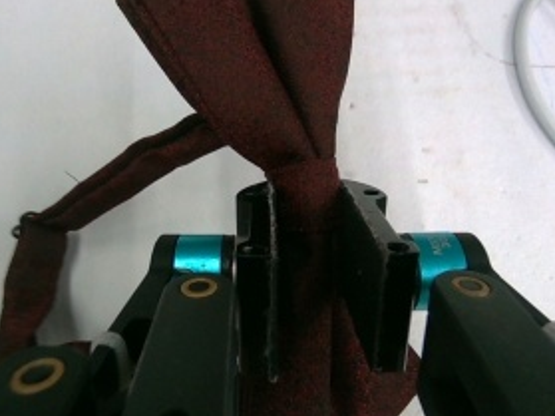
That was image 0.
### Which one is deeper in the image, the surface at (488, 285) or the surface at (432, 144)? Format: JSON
{"answer": "surface at (432, 144)"}

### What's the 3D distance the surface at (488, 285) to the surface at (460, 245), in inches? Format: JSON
{"answer_in": 0.6}

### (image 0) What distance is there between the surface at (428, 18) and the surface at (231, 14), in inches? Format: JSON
{"answer_in": 6.2}

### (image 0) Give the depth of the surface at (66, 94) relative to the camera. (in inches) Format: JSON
{"answer_in": 6.8}

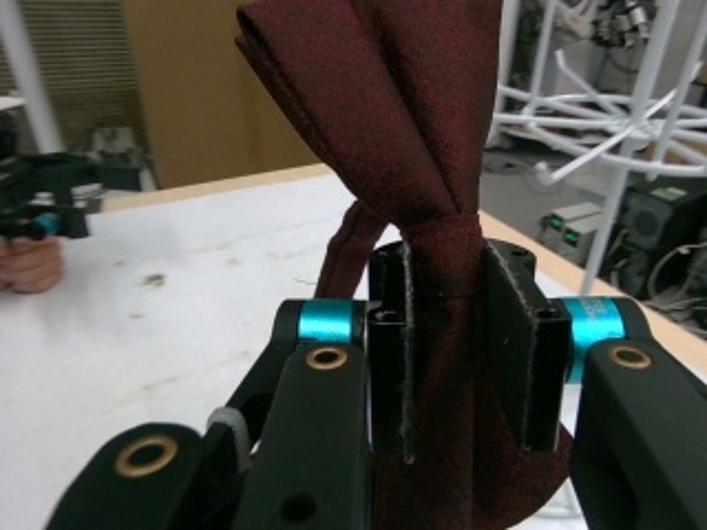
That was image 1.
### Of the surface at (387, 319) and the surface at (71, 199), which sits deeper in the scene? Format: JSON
{"answer": "surface at (71, 199)"}

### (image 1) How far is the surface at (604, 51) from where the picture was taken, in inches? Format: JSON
{"answer_in": 118.2}

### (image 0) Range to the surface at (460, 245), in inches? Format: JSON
{"answer_in": 3.4}

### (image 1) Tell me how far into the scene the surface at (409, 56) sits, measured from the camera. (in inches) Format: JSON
{"answer_in": 3.6}

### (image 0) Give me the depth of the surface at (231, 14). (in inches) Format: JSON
{"answer_in": 3.5}

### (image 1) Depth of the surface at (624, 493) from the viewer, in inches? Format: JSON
{"answer_in": 2.4}

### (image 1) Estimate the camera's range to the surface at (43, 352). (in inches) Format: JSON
{"answer_in": 15.1}

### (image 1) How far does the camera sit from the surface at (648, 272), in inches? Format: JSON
{"answer_in": 59.3}

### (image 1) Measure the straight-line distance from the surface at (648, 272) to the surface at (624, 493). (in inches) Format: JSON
{"answer_in": 67.9}

